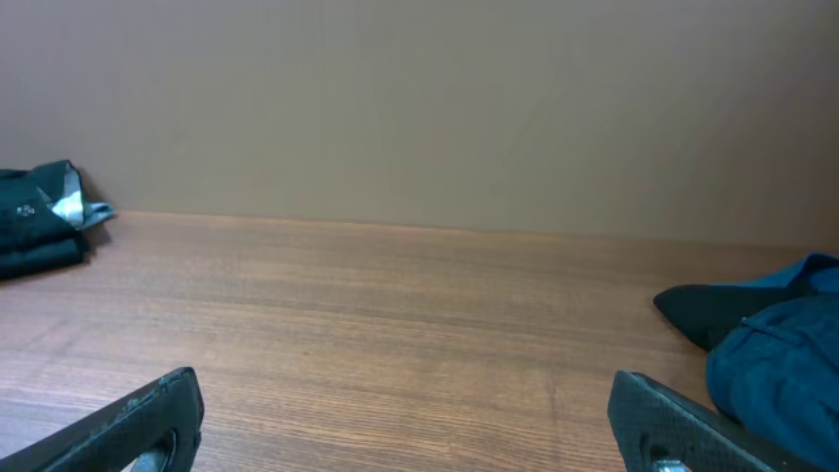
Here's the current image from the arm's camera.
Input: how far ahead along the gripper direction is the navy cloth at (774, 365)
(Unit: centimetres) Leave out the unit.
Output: 16.3
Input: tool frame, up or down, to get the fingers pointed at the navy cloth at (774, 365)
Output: down
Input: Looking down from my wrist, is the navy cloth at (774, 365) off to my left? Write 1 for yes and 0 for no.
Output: 0
